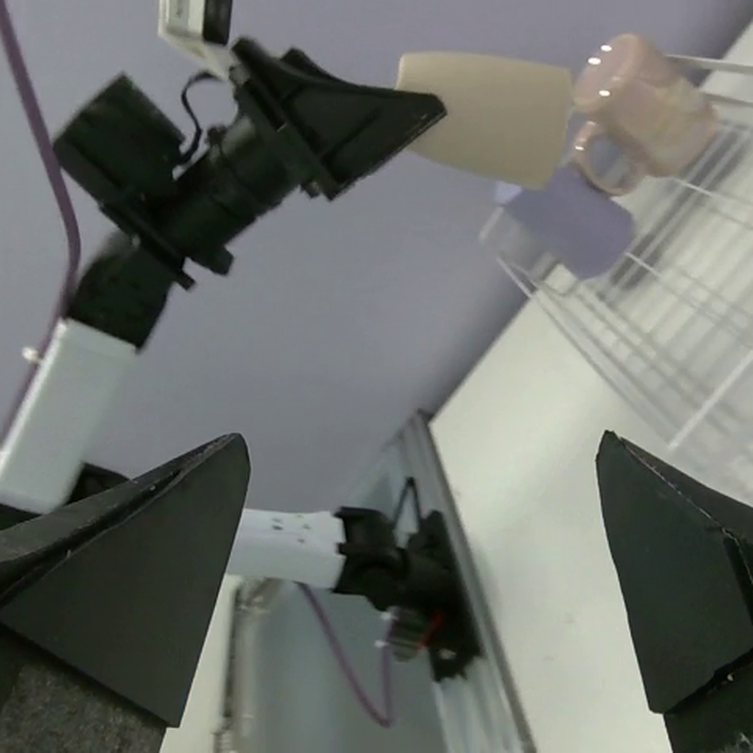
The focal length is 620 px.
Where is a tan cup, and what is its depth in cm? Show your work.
Position in the image: (637, 98)
Endpoints: (581, 72), (680, 171)
Size in pixels = sqrt((680 - 581)^2 + (171 - 72)^2) = 140 px
Actual size: about 13.6 cm
Distance from the camera = focal length * actual size / size in pixels = 620 * 13.6 / 140 = 60.2 cm
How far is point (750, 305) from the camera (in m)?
0.532
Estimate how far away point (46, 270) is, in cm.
69.8
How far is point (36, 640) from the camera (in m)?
0.073
